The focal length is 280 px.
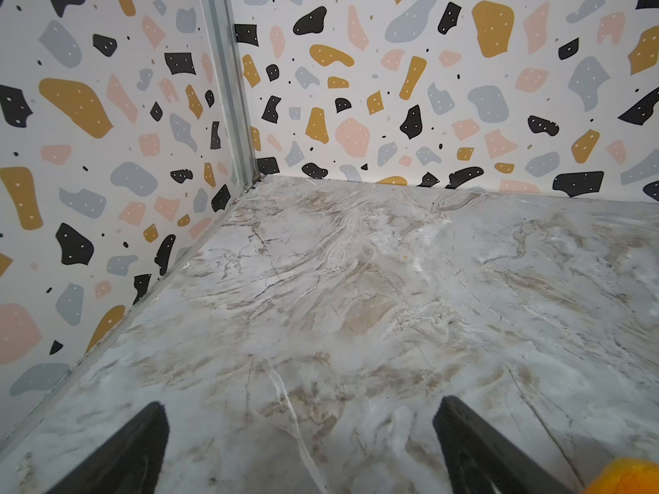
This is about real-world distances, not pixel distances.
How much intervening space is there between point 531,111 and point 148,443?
0.52 m

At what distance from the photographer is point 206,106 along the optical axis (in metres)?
0.42

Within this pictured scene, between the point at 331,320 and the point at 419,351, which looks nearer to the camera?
the point at 419,351

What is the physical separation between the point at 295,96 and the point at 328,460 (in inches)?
18.27

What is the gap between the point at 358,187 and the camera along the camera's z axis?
45.8cm

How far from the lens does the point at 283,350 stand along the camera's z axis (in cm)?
22.6

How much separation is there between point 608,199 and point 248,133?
22.41 inches

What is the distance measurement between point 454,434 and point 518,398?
0.15 meters

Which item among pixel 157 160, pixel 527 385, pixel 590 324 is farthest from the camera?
pixel 157 160

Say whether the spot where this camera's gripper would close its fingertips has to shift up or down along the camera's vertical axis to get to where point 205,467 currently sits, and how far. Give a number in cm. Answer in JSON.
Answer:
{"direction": "down", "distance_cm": 7.5}

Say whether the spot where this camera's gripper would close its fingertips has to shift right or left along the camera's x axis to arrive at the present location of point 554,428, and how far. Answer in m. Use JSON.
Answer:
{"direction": "right", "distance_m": 0.153}

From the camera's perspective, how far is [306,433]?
0.18 metres

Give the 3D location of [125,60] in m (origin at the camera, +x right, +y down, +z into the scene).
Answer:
(-0.226, -0.193, 0.292)

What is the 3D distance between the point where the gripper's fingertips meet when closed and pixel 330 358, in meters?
0.13

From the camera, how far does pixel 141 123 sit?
318mm

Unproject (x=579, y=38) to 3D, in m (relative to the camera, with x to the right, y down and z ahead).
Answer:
(0.289, -0.228, 0.367)

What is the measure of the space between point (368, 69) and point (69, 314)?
1.552 ft

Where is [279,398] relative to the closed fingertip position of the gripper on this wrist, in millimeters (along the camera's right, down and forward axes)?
(-27, 49, 104)

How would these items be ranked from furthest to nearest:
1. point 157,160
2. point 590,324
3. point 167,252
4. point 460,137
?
point 460,137 → point 167,252 → point 157,160 → point 590,324

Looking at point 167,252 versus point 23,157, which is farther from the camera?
point 167,252

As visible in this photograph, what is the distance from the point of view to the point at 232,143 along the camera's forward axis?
0.49 m

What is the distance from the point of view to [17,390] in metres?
0.21

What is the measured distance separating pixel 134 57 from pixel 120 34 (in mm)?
22

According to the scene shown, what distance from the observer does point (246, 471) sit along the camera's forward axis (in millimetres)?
161

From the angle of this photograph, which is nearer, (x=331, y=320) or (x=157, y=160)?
(x=331, y=320)

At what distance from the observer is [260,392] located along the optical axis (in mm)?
199

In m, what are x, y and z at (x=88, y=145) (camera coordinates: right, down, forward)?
(-0.246, -0.097, 0.261)
